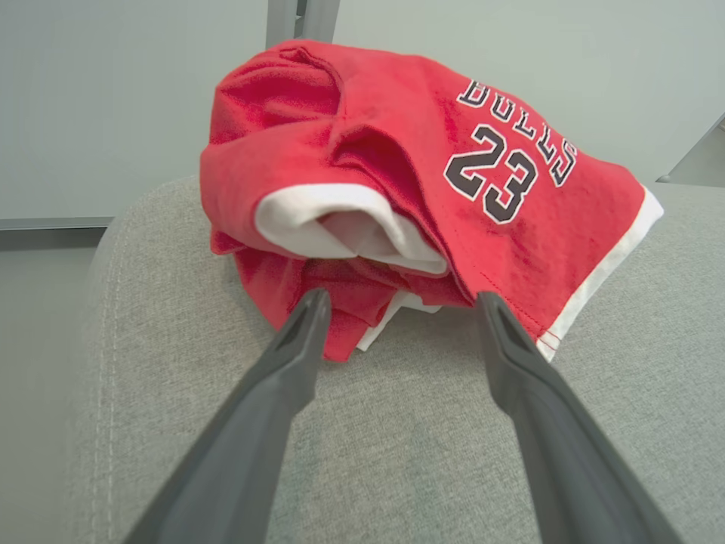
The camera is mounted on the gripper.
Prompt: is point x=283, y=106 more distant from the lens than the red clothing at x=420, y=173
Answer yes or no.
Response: Yes.

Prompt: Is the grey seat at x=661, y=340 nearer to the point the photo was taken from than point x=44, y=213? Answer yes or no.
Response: Yes.

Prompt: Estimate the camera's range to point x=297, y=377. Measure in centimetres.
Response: 8.3 centimetres.

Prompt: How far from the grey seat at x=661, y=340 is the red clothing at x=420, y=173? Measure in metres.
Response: 0.230 metres.

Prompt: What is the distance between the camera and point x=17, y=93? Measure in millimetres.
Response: 414 millimetres.

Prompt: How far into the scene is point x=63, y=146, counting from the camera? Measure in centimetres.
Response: 47.0 centimetres.

